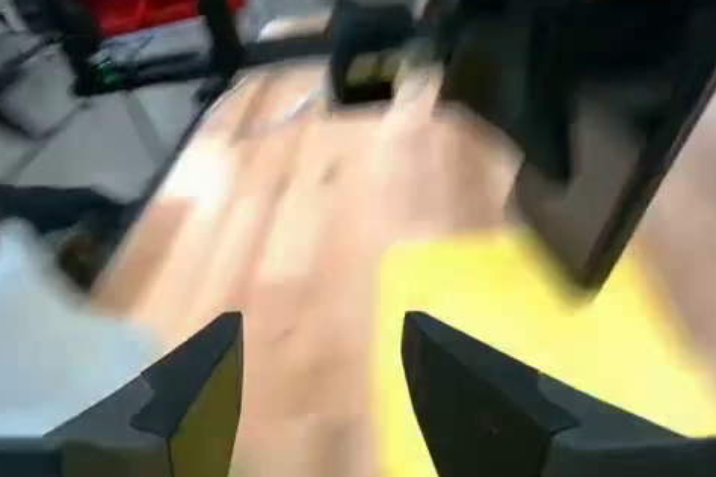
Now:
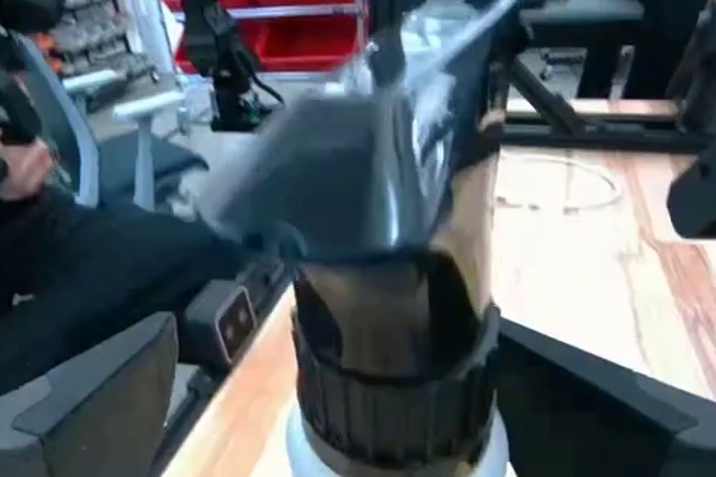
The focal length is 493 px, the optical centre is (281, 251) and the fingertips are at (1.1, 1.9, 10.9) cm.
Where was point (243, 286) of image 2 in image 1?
[77, 231]
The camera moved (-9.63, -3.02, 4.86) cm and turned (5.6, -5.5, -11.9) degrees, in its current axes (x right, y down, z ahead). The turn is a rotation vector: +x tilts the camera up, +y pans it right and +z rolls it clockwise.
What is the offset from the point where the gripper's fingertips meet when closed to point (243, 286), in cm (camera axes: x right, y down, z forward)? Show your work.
Match in image 1: (77, 231)
Lens distortion: small
With the camera's turn undone = (77, 231) rotated by (-5.6, 5.5, 11.9) degrees = (134, 243)
Disparity in x = 134 - 243 = -109 px
Pixels from centre = 134 - 281 = -147 px
Depth = (focal length · move right - pixels from centre · move ahead) / disparity = (493 · (-9.63) - (-147) · 4.86) / (-109) = (-4747.59 - (-714.42)) / (-109) = -4033.17 / (-109) = 37.0 cm
Right of the camera = (x - centre x) · depth / focal length = (243 - 281) · 37.0 / 493 = -2.9 cm
Down from the camera = (y - centre y) · depth / focal length = (286 - 251) · 37.0 / 493 = 2.6 cm
From the fingertips = (right, down, depth) - fingertips = (-2.9, 2.6, 37.0) - (1.1, 1.9, 10.9) = (-4.0, 0.7, 26.1) cm
Between the fingers? no
